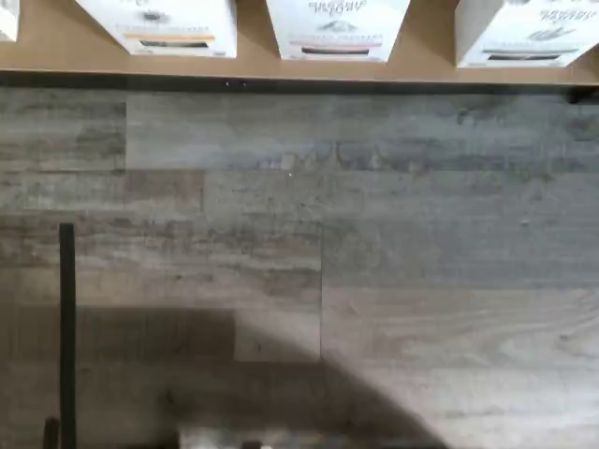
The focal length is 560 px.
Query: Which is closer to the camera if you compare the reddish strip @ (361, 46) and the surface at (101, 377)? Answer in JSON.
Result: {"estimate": "reddish strip @ (361, 46)"}
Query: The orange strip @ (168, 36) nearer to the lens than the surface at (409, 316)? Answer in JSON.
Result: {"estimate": true}
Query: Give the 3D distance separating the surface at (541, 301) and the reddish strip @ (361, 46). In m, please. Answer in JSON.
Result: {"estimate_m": 0.376}
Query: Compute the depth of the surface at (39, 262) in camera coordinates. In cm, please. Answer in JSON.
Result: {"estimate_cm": 71.1}
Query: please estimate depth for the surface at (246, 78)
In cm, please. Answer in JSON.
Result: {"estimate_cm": 64.3}
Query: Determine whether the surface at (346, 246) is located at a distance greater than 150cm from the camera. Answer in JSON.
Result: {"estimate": false}
